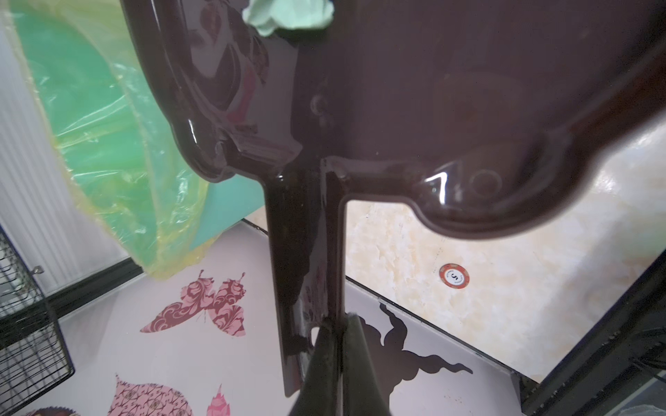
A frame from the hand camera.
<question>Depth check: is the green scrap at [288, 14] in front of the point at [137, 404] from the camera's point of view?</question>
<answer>yes</answer>
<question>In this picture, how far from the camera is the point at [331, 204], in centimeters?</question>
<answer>The point at [331, 204] sits about 8 centimeters away.</answer>
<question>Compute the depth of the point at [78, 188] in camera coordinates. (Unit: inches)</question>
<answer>The depth is 11 inches.</answer>
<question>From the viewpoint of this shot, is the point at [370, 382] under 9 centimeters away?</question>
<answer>yes</answer>
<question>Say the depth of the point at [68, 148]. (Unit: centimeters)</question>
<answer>Roughly 27 centimeters.</answer>
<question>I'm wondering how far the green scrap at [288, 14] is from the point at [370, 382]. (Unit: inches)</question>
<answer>That's roughly 4 inches.</answer>
